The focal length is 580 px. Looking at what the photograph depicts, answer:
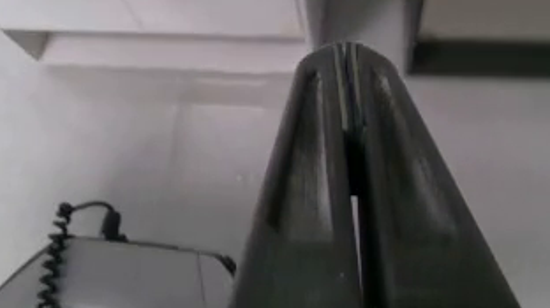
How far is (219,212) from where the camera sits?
104.8 centimetres

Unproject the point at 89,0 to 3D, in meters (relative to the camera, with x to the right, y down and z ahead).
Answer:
(-0.342, -0.285, 1.065)

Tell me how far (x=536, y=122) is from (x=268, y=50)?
0.499 meters

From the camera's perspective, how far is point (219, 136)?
106.7 centimetres

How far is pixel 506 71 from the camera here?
1.013 meters

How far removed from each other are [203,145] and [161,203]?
12.7 cm

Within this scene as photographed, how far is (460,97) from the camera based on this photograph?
3.356 ft

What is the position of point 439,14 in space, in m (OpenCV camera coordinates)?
(0.293, -0.248, 0.998)

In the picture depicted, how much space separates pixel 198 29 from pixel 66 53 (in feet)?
0.842

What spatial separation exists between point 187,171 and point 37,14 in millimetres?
439

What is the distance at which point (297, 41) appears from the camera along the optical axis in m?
1.065

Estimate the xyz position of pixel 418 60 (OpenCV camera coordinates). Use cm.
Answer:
(26.3, -17.2, 103.9)

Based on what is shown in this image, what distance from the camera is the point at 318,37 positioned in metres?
1.066

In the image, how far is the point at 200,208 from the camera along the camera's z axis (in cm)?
105.4

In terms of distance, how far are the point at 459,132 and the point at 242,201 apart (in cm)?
40.2

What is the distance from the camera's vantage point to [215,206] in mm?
1051

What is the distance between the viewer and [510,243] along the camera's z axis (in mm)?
970
